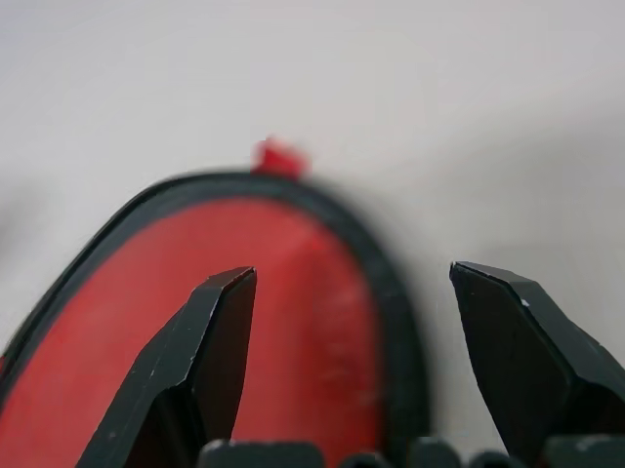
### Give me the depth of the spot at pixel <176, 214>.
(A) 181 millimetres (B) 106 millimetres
(A) 181 millimetres

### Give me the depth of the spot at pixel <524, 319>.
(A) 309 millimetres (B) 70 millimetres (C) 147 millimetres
(B) 70 millimetres

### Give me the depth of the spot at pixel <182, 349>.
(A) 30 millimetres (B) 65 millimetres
(B) 65 millimetres

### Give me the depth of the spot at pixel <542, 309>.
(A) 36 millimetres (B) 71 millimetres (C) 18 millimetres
(B) 71 millimetres

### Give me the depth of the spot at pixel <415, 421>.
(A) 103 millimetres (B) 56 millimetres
(A) 103 millimetres

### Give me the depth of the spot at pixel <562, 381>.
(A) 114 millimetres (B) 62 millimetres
(B) 62 millimetres

